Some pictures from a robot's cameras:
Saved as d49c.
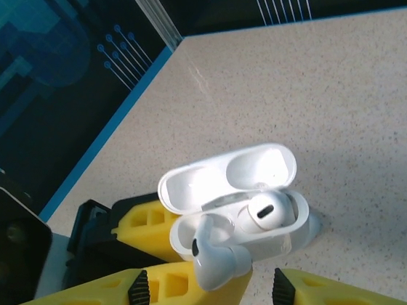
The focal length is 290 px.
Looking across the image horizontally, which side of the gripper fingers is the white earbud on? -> Right.
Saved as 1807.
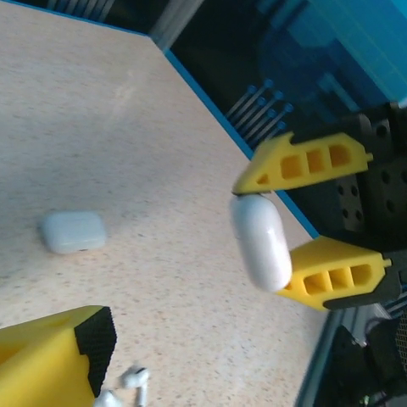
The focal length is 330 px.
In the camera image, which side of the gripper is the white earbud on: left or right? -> Left.
